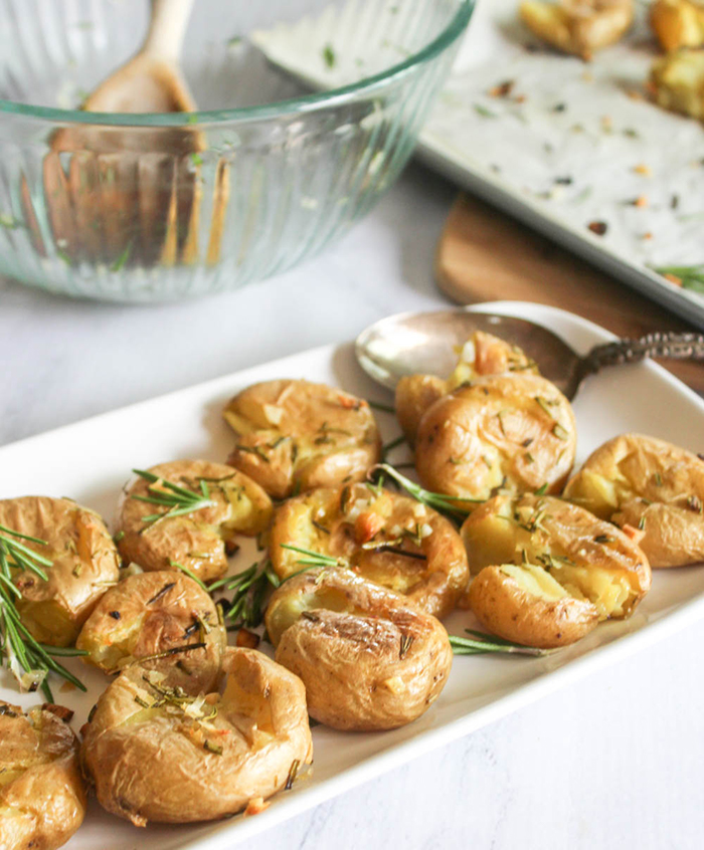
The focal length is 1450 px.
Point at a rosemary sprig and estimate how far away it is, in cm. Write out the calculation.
Position in the image: (429, 495)
Edges: (373, 468), (468, 512)
Size in the image = √((468 − 373)² + (512 − 468)²) = 105 px
Actual size ≈ 2.8 cm
Depth = focal length × actual size / size in the image = 1450 × 2.8 / 105 = 38.7 cm
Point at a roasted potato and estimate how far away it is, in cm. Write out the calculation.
Position in the image: (196, 742)
Edges: (83, 769), (307, 716)
Size in the image = √((307 − 83)² + (769 − 716)²) = 230 px
Actual size ≈ 4.9 cm
Depth = focal length × actual size / size in the image = 1450 × 4.9 / 230 = 30.9 cm
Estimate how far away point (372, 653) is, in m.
0.322
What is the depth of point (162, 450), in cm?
40.3
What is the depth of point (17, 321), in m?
0.478
